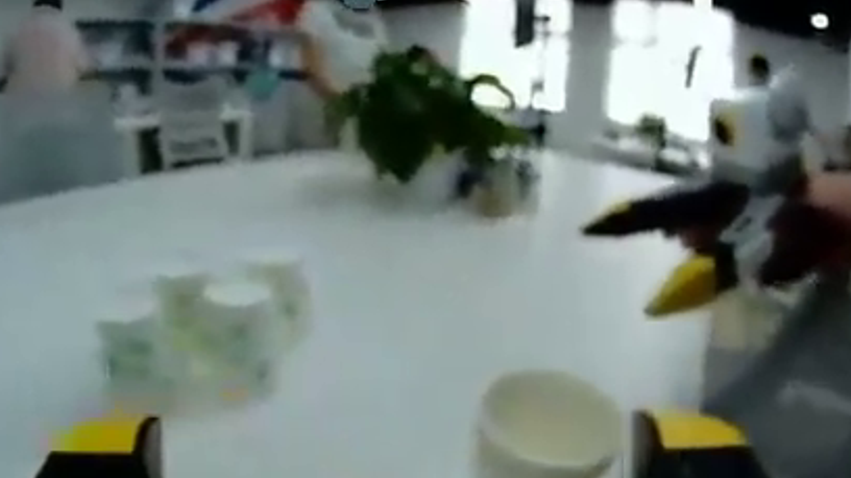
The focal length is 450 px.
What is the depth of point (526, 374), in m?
0.219
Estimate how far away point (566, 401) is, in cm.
20.3
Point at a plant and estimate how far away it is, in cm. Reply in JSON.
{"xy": [411, 111], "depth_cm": 76.9}
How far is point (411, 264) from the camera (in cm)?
60.5
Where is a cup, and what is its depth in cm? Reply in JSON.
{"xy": [551, 435], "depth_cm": 18.9}
